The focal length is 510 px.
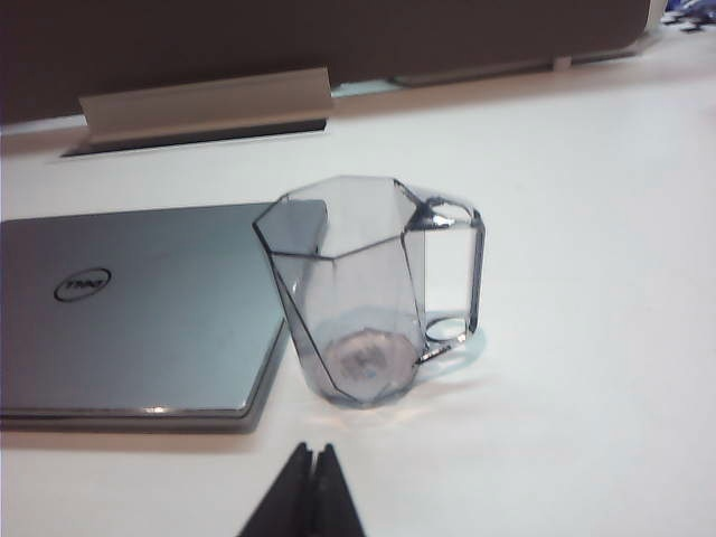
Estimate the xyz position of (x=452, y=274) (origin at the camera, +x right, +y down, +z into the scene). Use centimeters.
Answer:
(6.2, 0.5, 35.7)

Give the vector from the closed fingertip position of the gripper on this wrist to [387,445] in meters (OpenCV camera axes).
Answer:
(0.020, 0.050, 0.154)

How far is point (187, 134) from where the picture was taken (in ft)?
2.32

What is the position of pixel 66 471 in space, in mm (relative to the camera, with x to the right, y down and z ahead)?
(-153, 105, 263)

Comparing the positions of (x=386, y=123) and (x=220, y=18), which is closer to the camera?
(x=386, y=123)

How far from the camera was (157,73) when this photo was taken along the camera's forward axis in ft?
2.44

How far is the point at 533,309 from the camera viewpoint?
0.32 meters

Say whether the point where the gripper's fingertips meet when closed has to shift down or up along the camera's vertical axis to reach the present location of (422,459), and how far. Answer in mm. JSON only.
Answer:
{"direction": "down", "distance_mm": 54}

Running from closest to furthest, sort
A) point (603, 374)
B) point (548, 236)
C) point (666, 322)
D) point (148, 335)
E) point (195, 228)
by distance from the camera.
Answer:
point (603, 374)
point (666, 322)
point (148, 335)
point (548, 236)
point (195, 228)

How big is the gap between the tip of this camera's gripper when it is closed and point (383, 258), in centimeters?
12.8

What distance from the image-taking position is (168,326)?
322 mm

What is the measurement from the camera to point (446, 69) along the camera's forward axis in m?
0.71

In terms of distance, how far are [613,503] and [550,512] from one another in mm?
26

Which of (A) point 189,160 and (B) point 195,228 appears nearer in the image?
(B) point 195,228

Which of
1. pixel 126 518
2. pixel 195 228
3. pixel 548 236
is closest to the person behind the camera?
pixel 126 518

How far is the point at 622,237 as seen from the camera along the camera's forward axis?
0.37 meters

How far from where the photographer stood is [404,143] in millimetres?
572

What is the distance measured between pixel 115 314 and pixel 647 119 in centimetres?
53.2

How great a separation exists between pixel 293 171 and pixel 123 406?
33.3cm

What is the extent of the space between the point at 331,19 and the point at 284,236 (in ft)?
1.70

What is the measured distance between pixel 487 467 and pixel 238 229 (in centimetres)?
26.8

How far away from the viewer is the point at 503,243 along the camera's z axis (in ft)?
1.25

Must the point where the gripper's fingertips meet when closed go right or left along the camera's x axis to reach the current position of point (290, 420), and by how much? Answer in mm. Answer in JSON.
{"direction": "left", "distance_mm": 30}

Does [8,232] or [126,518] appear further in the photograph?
[8,232]

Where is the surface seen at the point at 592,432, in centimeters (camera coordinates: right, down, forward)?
(10.7, 7.8, 24.0)

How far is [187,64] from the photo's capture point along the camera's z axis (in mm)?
730

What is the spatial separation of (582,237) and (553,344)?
11.7 centimetres
